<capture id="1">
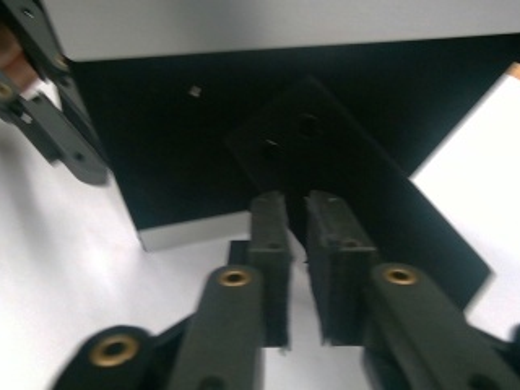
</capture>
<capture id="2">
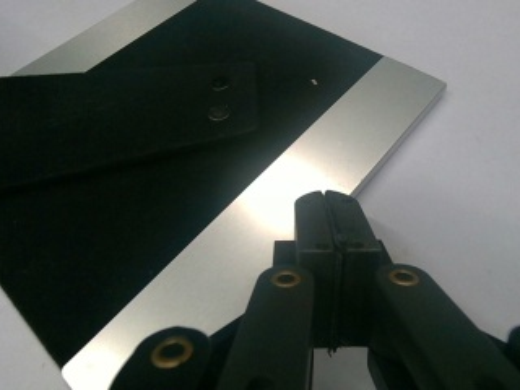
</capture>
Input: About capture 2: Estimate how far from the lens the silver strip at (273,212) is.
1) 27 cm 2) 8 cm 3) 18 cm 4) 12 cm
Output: 4
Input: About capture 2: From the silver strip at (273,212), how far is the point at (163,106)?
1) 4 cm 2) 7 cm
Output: 2
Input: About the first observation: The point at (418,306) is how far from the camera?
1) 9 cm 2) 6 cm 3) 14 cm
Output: 2
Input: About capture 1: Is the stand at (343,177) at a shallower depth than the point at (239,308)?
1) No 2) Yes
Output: 1
